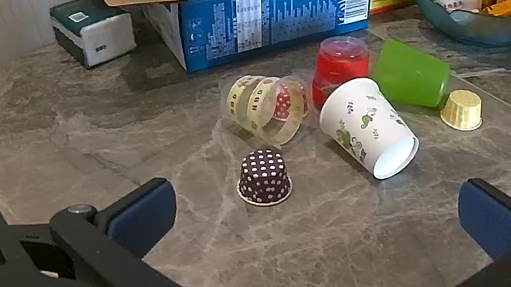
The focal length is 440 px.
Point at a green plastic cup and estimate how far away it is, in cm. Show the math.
Location: (411, 73)
Edges: (375, 62), (447, 94)
Span in pixels = √((447 - 375)² + (94 - 62)²) = 79 px
Physical span ≈ 8.7 cm
Depth = focal length · physical span / span in pixels = 440 · 8.7 / 79 = 48.5 cm
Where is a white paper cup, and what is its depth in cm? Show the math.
Location: (368, 127)
Edges: (331, 91), (410, 163)
Span in pixels = √((410 - 331)² + (163 - 91)²) = 107 px
Physical span ≈ 9.8 cm
Depth = focal length · physical span / span in pixels = 440 · 9.8 / 107 = 40.3 cm
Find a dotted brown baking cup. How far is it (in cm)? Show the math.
Location: (263, 176)
Edges: (253, 150), (270, 206)
Span in pixels = √((270 - 253)² + (206 - 150)²) = 59 px
Physical span ≈ 5.1 cm
Depth = focal length · physical span / span in pixels = 440 · 5.1 / 59 = 38.0 cm
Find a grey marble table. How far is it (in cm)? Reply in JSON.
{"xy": [316, 229], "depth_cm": 34.1}
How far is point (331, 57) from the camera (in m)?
0.456
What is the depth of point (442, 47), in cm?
63.3
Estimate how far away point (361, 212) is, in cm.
35.8
